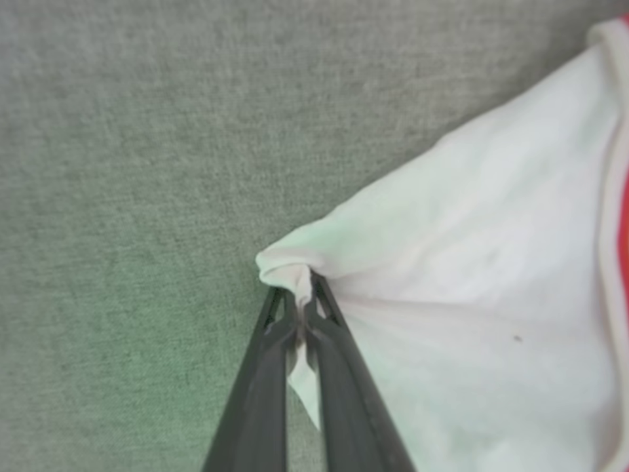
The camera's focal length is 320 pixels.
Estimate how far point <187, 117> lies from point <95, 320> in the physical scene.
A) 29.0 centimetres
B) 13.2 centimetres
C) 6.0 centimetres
C)

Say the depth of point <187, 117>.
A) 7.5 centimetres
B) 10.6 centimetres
A)

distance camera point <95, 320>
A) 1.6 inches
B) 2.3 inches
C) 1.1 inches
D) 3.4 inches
D)

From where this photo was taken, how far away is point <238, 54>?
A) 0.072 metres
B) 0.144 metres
A)

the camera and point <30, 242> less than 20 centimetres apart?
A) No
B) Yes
B)

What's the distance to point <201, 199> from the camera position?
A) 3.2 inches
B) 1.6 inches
A)

